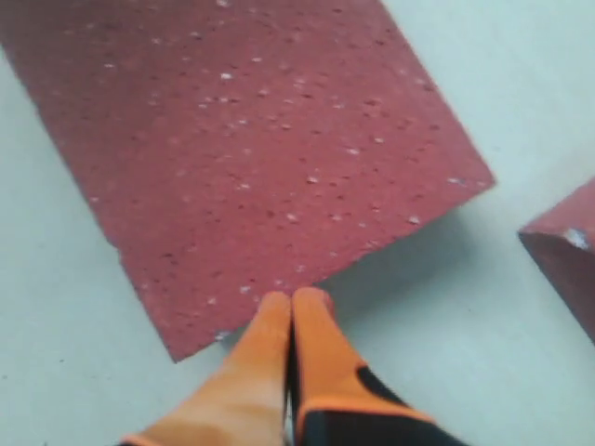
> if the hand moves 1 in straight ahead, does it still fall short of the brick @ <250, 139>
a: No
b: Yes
b
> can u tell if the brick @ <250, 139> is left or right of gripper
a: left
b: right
a
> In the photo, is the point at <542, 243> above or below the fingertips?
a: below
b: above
b
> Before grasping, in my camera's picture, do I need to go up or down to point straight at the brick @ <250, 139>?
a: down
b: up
b
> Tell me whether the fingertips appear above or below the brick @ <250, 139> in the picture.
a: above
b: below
b
